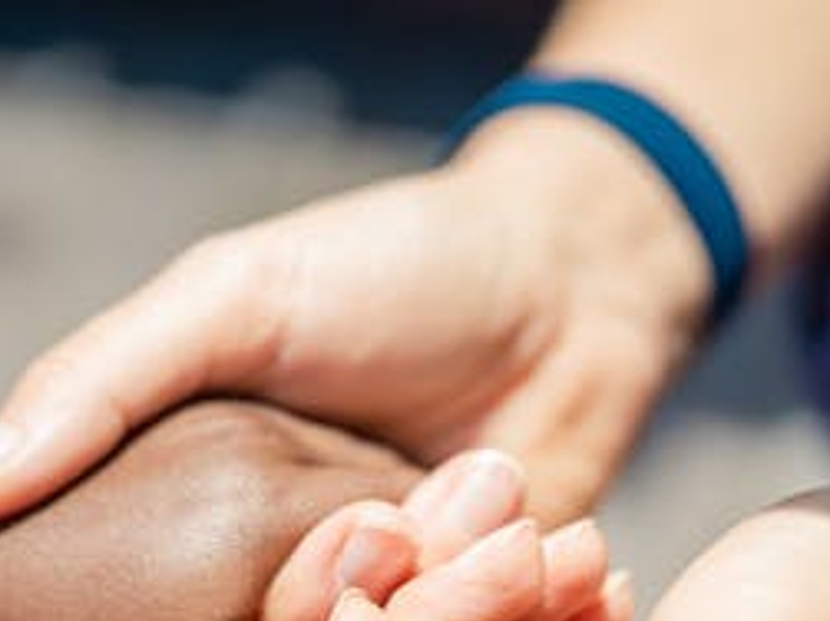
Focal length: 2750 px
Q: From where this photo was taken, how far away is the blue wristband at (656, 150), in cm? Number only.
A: 56.2
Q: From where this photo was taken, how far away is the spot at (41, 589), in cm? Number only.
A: 47.8
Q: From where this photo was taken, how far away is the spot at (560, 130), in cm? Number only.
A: 56.2
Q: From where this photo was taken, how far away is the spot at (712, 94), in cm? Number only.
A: 57.2
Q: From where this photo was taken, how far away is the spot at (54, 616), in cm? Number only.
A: 47.8
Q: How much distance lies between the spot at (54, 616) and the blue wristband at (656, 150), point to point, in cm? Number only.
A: 16.7
